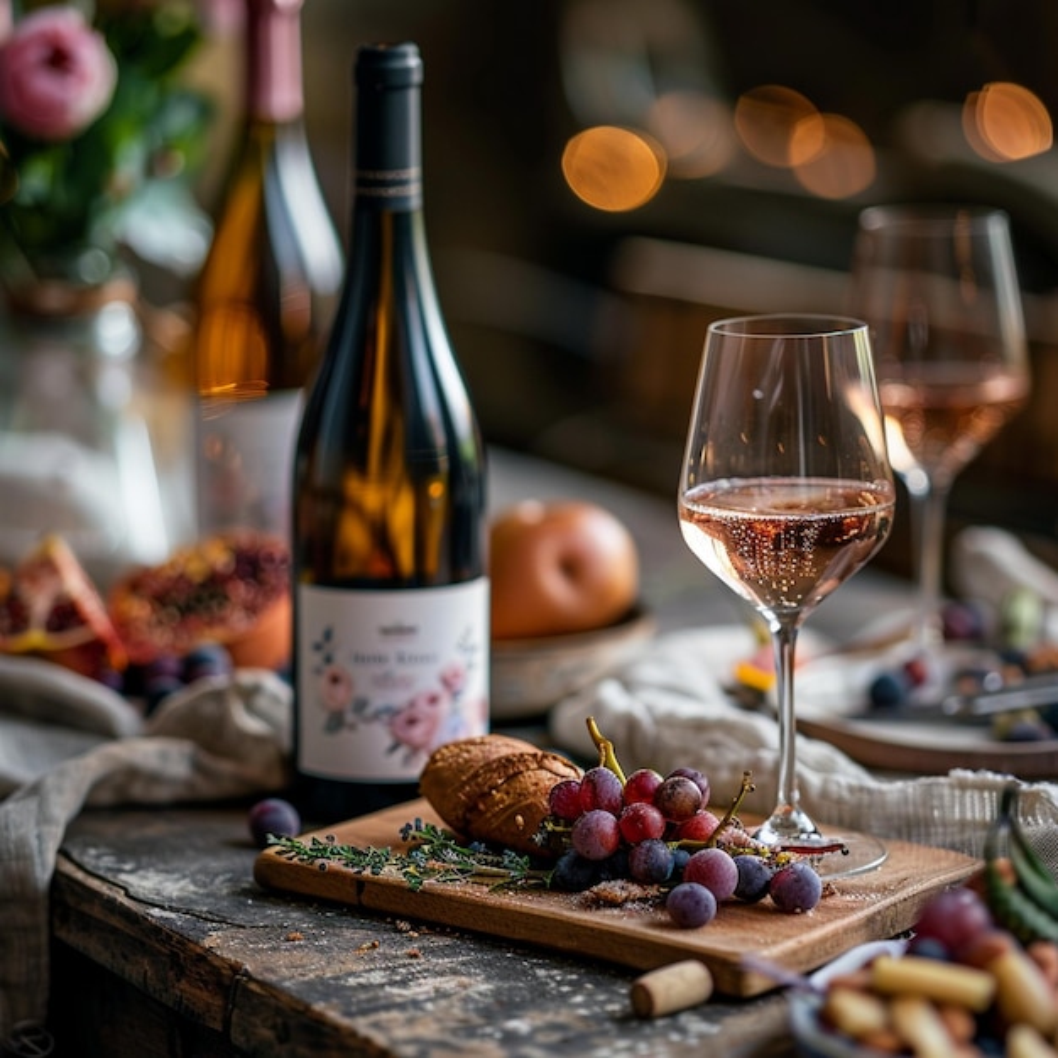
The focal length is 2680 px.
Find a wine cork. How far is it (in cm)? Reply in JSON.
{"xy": [671, 989], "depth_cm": 88.6}
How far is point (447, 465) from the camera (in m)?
1.149
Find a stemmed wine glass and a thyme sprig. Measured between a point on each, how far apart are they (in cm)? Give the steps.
Stemmed wine glass: at (786, 502), depth ≈ 96.7 cm
Thyme sprig: at (418, 859), depth ≈ 100.7 cm
Gap in the image plane ≈ 18.9 cm
Depth gap = 100.7 − 96.7 = 4.0 cm
Straight-line distance = √(gap in the image plane² + depth gap²) = √(18.9² + 4.0²) = 19.3 cm
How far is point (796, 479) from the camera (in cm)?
97.1
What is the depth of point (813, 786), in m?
1.068
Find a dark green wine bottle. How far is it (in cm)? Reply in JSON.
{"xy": [387, 497], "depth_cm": 115.3}
